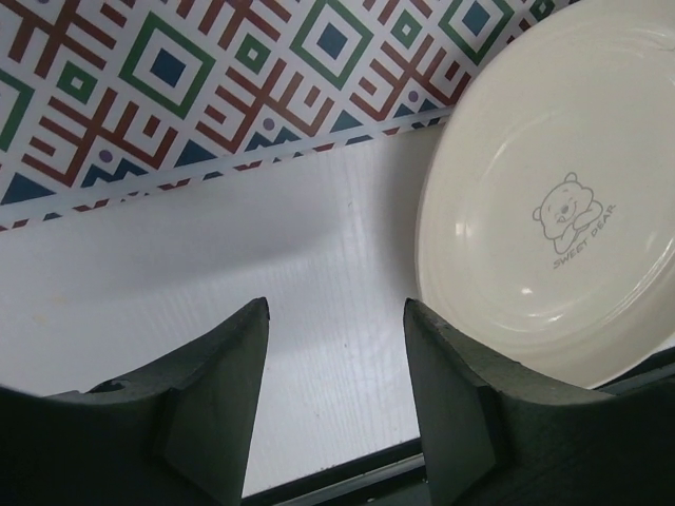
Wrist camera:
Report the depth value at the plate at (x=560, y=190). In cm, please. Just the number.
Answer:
21.2
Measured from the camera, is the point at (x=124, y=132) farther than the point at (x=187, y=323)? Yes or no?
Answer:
No.
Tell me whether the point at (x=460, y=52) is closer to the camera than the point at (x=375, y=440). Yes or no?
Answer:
Yes.
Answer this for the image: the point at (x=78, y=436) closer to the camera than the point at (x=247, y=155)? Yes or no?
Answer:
Yes.
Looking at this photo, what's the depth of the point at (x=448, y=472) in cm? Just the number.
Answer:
8.8
